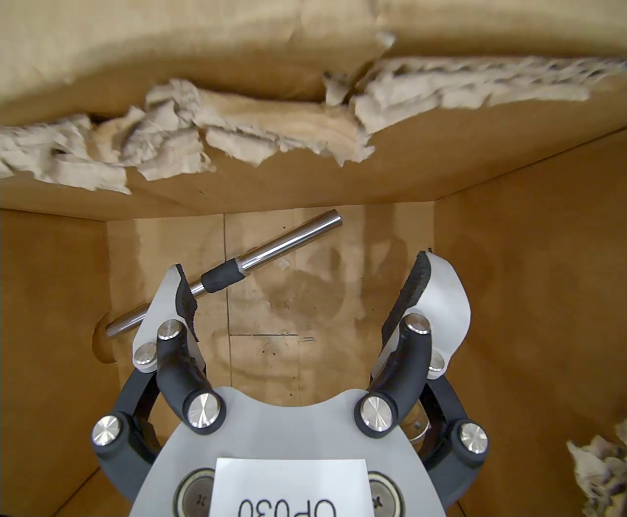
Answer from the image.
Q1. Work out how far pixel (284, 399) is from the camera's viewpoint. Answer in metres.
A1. 0.574m.

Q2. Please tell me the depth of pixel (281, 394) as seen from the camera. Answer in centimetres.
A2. 57.5cm.

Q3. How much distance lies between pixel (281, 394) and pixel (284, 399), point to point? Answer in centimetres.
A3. 1.5cm.

